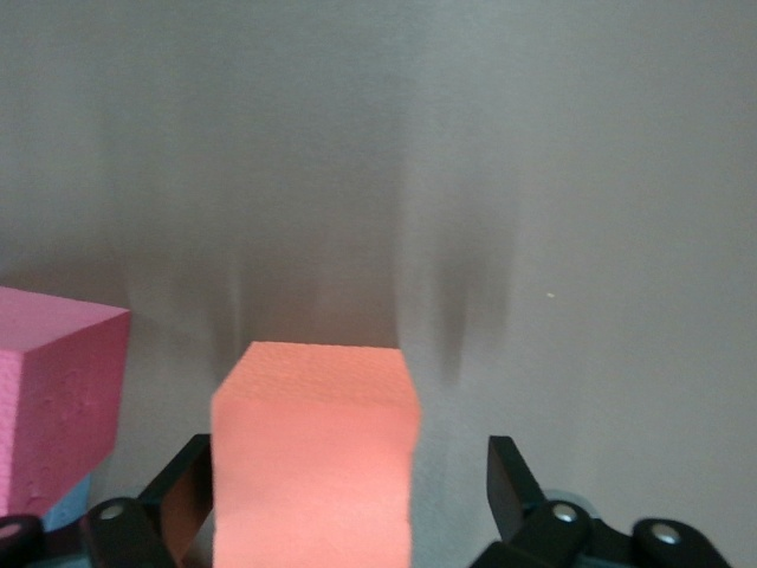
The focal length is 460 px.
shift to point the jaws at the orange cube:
1 centimetre to the left, then 2 centimetres up
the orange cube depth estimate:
12 centimetres
